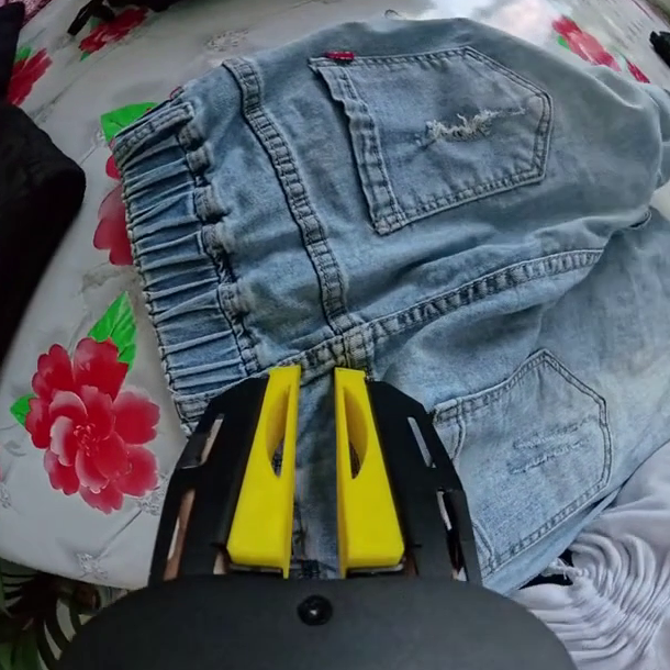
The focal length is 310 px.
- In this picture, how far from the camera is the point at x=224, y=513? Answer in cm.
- Approximately 6.3 cm.
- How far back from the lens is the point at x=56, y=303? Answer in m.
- 0.181 m from the camera.
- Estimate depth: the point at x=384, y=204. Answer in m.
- Estimated at 0.184 m.
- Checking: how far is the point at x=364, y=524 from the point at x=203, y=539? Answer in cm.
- I get 3.8 cm.
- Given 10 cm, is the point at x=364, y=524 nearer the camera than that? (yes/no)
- yes
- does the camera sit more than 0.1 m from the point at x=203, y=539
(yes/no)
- no
